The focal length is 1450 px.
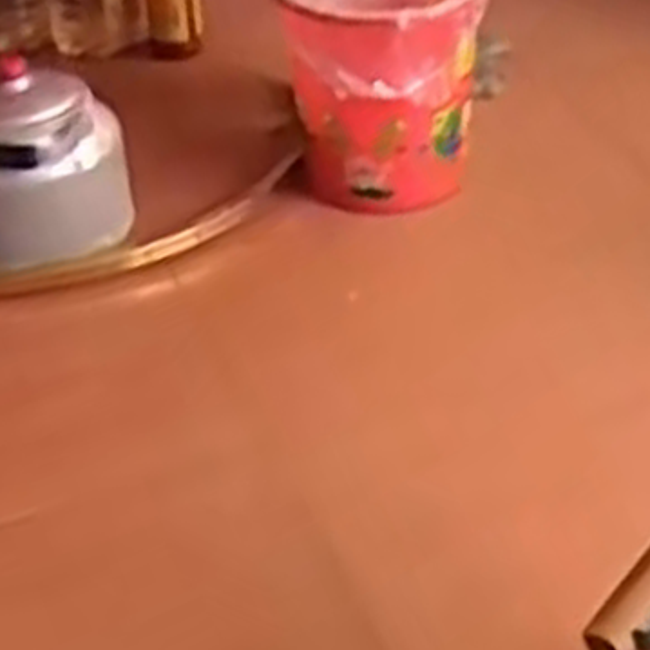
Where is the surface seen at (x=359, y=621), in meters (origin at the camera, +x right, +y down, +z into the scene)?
(0.028, 0.236, 1.166)

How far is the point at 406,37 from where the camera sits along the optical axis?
1.51 metres

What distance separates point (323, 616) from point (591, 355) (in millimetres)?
417

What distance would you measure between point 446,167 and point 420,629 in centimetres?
64.6

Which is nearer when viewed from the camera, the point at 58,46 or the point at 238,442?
the point at 238,442

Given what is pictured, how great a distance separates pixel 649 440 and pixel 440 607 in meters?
0.28

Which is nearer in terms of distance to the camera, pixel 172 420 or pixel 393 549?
pixel 393 549

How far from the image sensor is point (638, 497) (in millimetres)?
1264

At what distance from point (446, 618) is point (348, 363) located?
0.36 meters

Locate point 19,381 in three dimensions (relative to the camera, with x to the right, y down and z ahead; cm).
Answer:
(-29.3, 5.3, 142.6)

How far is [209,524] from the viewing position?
126.0 centimetres

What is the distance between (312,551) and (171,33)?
0.95 metres

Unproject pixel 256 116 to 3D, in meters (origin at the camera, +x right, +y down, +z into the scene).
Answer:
(-0.086, -0.262, 1.827)

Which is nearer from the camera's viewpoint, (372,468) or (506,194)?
(372,468)

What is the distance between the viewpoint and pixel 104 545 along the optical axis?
1.25 metres

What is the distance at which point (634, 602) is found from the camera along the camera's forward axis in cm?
82.7

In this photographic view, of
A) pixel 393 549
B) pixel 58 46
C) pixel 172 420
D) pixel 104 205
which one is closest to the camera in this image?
pixel 393 549

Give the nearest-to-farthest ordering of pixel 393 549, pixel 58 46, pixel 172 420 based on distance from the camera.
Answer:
pixel 393 549 → pixel 172 420 → pixel 58 46

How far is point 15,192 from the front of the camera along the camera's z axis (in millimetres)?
1520

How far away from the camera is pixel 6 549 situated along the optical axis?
1254mm

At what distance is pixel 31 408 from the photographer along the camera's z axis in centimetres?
137.7

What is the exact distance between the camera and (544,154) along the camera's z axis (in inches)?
65.78

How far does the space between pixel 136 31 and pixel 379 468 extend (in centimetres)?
91.7
